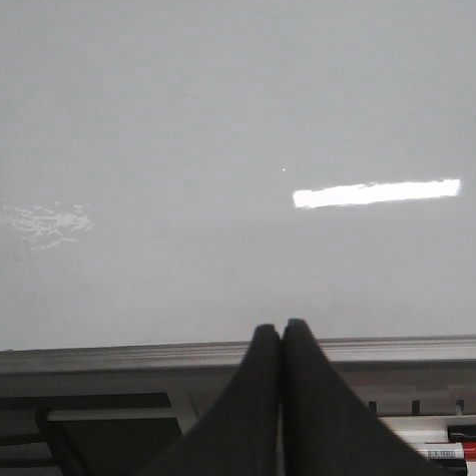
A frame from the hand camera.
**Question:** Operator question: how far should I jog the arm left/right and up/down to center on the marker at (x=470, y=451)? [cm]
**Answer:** 16.9 centimeters right, 27.4 centimeters down

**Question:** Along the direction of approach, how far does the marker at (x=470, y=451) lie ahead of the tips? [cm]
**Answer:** 24.2 centimeters

